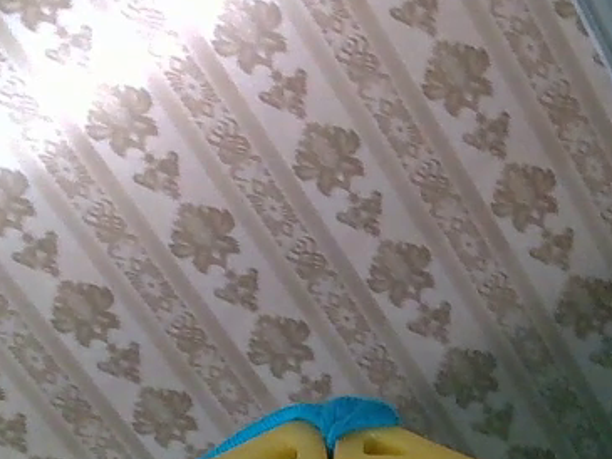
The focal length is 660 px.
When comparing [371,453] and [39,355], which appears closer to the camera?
[371,453]

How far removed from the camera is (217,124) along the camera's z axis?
23.72 inches

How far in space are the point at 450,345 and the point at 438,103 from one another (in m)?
0.24

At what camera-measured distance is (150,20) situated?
0.58 metres

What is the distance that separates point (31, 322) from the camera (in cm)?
64.6

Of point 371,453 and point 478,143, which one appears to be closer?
point 371,453

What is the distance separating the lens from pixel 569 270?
0.65m

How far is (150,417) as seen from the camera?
67.5 centimetres

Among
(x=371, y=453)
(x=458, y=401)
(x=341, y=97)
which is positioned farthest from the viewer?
(x=458, y=401)

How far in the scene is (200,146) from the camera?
607mm

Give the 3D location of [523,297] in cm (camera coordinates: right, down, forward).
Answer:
(21.8, 6.8, 65.3)

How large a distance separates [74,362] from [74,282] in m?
0.08

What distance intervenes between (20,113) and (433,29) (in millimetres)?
383

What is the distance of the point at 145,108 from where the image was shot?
597 millimetres

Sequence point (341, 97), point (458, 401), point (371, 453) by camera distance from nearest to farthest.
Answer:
point (371, 453) < point (341, 97) < point (458, 401)

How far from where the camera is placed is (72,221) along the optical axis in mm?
622

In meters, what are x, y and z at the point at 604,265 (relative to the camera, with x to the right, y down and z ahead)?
(0.298, 0.036, 0.647)

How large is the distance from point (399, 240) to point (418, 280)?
46 mm

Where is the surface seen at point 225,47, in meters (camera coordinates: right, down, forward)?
(-0.072, -0.164, 0.585)

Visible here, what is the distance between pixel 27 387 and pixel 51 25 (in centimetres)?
35.3

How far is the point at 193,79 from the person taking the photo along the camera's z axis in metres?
0.59

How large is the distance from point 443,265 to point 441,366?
0.11 meters
